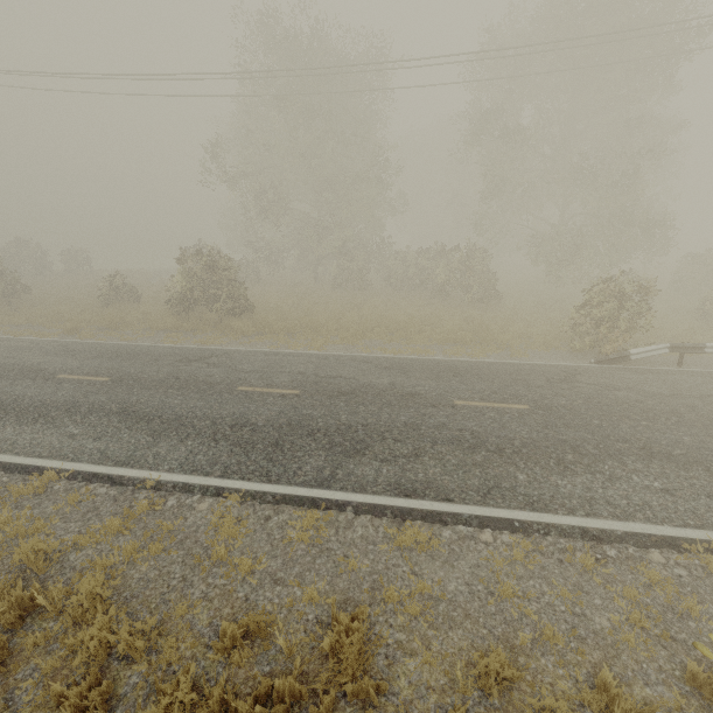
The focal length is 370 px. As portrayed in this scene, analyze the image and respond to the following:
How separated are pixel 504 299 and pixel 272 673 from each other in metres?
21.5

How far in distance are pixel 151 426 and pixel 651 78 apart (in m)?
27.8

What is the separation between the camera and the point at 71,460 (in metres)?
7.48

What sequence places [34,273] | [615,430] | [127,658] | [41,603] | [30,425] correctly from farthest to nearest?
[34,273], [30,425], [615,430], [41,603], [127,658]

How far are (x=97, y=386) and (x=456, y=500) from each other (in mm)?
10087

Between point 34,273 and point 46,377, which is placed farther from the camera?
point 34,273

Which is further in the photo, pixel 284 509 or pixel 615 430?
pixel 615 430

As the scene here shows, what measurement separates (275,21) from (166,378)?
65.9ft

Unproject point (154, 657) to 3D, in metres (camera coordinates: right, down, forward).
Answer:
(-2.28, 3.39, 4.23)

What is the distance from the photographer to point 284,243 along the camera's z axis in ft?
95.4

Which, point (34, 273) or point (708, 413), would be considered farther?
point (34, 273)

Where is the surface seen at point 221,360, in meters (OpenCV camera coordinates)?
(-4.59, 0.11, 12.66)

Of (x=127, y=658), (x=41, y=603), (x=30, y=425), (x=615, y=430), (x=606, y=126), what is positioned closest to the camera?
(x=127, y=658)

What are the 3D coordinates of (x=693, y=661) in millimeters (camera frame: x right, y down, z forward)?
(3718, 3356, 4129)

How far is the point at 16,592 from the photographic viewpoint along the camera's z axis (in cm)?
461

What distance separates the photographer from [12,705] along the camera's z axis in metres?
3.85

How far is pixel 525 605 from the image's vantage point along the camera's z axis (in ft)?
15.6

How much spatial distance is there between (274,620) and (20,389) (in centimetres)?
1053

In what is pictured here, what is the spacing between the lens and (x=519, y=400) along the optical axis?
946 cm

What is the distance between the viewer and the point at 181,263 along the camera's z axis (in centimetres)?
1775

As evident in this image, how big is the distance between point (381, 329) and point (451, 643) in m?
12.4

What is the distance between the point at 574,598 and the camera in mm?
4832
